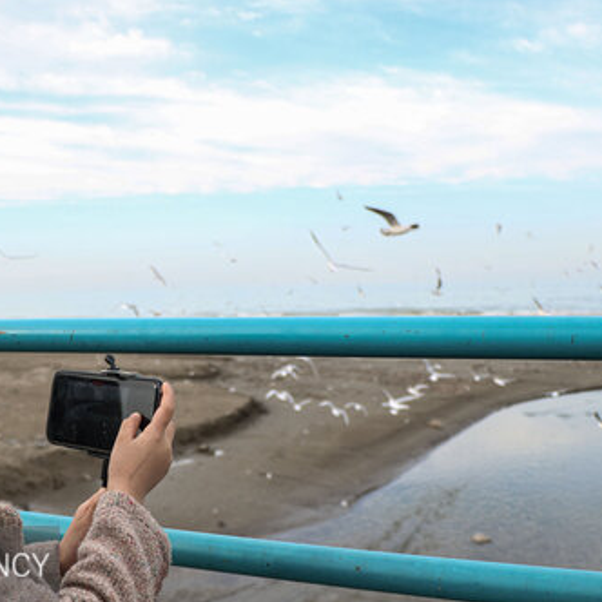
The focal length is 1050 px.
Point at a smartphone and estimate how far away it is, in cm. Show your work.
Position in the image: (98, 407)
Endpoints: (48, 423), (160, 388)
Size in pixels = √((160 − 48)² + (423 − 388)²) = 117 px
True size ≈ 12.9 cm
Depth = focal length × true size / size in pixels = 1050 × 12.9 / 117 = 115.8 cm
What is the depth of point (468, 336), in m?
1.02
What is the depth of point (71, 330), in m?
1.24
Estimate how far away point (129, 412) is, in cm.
111.8
